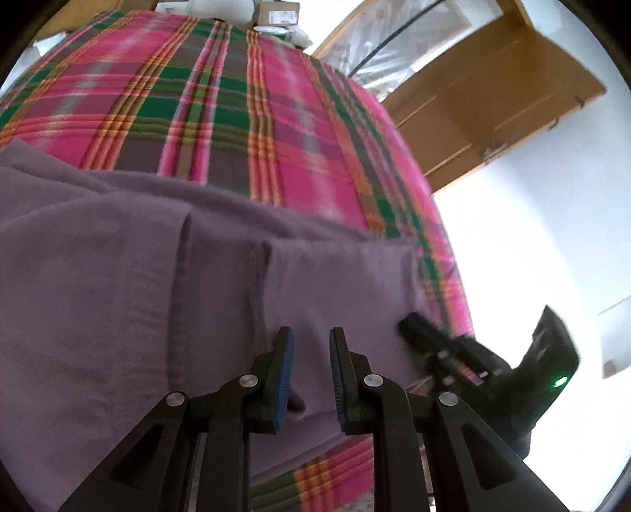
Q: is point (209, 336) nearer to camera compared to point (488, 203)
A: Yes.
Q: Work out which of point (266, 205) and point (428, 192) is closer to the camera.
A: Point (266, 205).
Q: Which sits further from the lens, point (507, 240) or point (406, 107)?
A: Point (406, 107).
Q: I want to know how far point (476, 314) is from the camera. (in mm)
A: 1311 mm.
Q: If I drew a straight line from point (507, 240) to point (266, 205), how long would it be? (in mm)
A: 1563 mm.
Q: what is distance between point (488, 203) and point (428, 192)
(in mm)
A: 1219 mm.
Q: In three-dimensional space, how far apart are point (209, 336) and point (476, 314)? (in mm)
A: 1656 mm.
